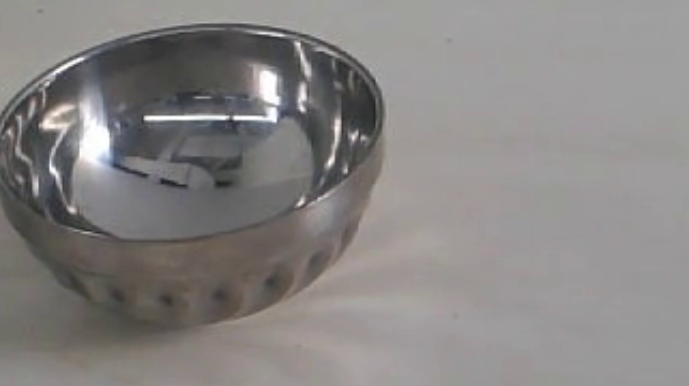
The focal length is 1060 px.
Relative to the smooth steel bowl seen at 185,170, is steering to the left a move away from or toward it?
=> toward
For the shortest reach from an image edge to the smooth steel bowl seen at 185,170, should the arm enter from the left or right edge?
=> left
